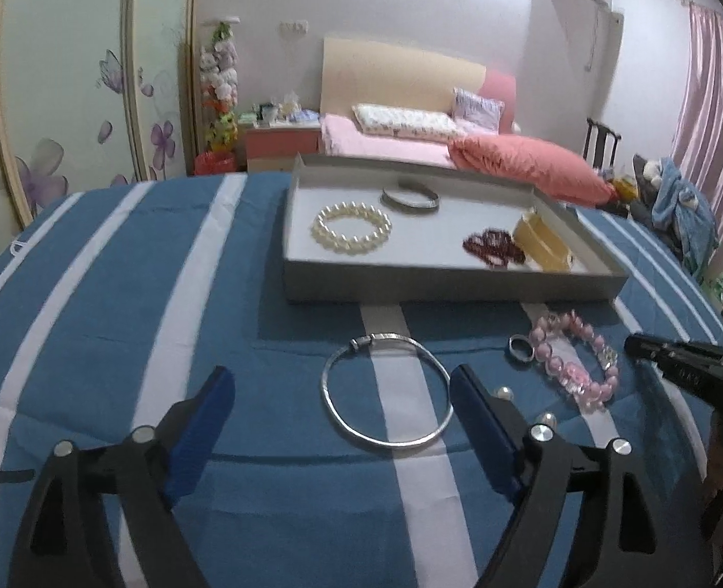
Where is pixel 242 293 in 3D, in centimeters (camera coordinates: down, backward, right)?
(0.0, -20.3, -8.1)

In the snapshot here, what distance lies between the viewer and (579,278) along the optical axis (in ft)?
0.71

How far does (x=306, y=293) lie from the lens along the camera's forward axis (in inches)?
7.73

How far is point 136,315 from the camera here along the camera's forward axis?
172 mm

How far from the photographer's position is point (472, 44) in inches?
65.15

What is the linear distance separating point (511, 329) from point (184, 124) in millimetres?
2164

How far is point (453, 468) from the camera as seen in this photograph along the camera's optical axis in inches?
5.20

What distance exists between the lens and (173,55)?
116.6cm

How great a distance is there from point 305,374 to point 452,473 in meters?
0.09

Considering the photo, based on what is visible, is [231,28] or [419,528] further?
[231,28]

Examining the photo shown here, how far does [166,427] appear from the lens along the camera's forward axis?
2.72 inches

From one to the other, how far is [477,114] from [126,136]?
2.14 meters

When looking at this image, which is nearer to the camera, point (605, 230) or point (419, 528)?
point (419, 528)

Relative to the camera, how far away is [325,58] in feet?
5.26

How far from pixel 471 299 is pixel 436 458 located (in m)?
0.12

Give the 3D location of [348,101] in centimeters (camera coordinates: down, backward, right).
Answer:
(-127.7, -181.3, -7.1)

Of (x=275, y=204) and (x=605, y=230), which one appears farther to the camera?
(x=605, y=230)

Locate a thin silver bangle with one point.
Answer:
[388,390]
